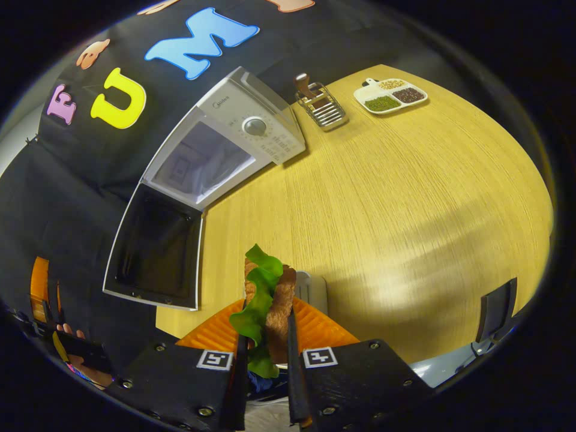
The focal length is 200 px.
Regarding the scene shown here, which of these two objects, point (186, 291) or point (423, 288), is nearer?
point (423, 288)

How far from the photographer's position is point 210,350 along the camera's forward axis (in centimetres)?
6.2

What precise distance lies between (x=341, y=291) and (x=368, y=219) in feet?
0.380

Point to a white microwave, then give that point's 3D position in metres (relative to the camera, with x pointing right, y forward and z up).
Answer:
(240,138), at (-0.098, 0.377, 0.190)

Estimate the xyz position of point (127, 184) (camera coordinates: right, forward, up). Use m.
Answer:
(-0.893, 0.796, 0.212)

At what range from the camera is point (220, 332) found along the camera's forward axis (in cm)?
8.4

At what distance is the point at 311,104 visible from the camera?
1.085 ft

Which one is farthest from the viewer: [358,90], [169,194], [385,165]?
[169,194]

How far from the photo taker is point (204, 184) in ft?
1.784

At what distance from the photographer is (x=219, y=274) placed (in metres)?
0.391

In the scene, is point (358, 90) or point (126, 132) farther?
point (126, 132)

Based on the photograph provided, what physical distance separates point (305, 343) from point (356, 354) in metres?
0.029

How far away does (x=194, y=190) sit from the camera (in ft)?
1.763

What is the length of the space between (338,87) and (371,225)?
0.520m

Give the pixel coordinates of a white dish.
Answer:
(313,288)

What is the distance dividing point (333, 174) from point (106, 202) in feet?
4.310

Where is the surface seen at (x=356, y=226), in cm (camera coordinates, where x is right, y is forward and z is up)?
(9.7, 26.1, -1.6)

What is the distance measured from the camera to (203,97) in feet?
0.865

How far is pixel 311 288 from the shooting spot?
0.194 metres
